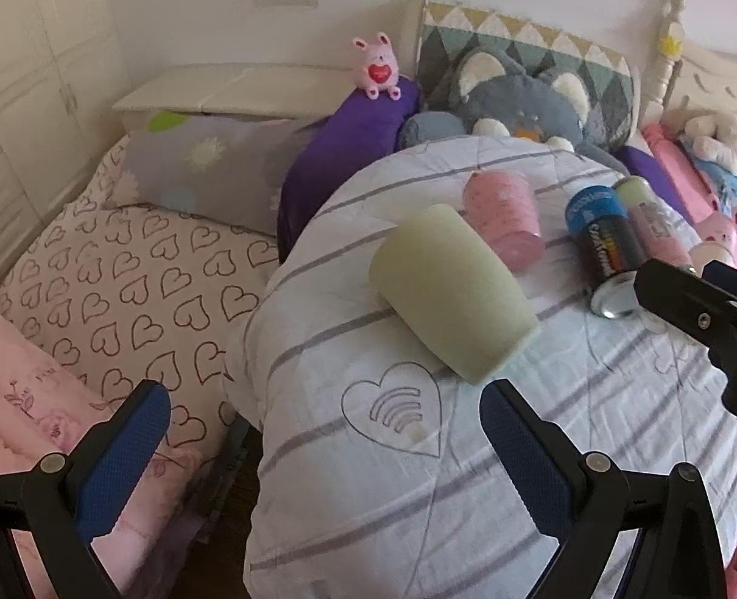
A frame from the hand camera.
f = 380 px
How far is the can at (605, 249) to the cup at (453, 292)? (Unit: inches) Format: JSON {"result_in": 6.4}
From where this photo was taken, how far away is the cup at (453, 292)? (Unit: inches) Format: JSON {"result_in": 8.5}
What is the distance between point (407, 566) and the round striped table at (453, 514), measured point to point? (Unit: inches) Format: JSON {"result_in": 1.6}
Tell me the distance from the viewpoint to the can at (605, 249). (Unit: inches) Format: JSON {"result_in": 10.5}
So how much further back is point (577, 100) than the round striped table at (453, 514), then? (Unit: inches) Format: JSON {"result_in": 22.6}
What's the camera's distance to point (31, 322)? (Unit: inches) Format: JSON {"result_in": 27.3}
